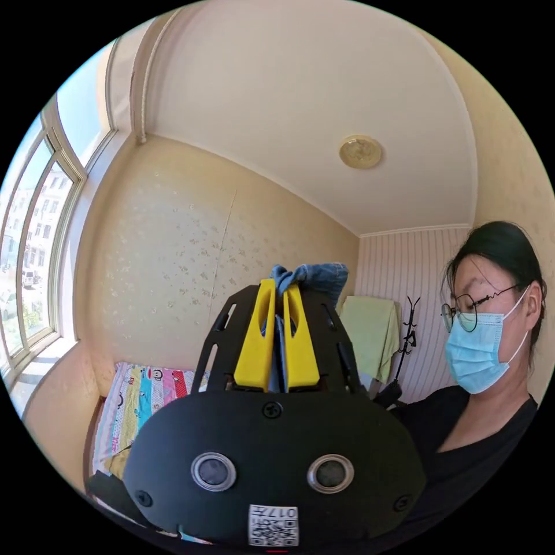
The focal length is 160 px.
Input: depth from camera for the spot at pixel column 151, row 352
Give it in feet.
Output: 3.7 feet
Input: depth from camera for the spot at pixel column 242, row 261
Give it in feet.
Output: 5.4 feet
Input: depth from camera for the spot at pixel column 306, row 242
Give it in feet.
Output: 6.8 feet
